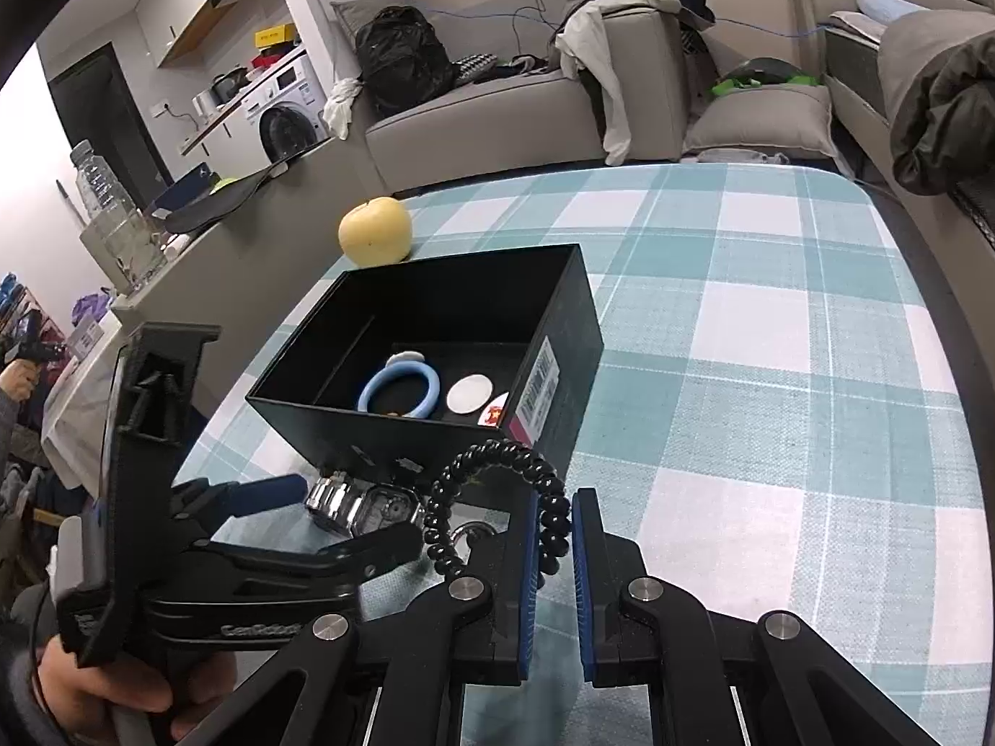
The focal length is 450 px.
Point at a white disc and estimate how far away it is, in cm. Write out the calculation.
Position in the image: (469, 395)
Edge pixels: (447, 405), (491, 383)
Size in pixels = √((491 − 447)² + (405 − 383)²) = 49 px
Physical size ≈ 3.0 cm
Depth = focal length × physical size ÷ size in pixels = 450 × 3.0 ÷ 49 = 27.6 cm
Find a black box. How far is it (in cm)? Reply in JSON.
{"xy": [480, 313], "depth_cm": 27.5}
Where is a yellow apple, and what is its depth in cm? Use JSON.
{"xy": [376, 229], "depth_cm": 37.7}
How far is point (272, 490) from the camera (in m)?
0.213
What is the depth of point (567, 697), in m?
0.145
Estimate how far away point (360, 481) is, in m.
0.246
